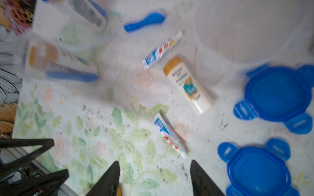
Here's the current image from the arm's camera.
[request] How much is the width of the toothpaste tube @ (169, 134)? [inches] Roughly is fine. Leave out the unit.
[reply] 1
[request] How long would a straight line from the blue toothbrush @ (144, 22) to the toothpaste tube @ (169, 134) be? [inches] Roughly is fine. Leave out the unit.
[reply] 10
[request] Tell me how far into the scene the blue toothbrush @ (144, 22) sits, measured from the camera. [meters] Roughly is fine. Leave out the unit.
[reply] 0.26
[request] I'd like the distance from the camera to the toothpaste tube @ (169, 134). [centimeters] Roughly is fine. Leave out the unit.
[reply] 24
